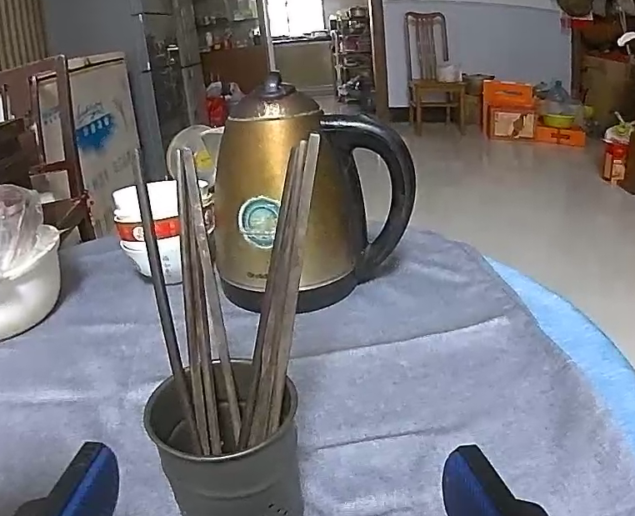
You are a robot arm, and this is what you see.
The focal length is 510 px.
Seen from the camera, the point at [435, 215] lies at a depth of 95.9 inches.
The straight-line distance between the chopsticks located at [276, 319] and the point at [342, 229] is 9.9 inches.
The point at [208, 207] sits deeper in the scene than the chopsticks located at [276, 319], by 12.0 inches.
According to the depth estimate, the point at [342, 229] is 20.3 inches from the camera.
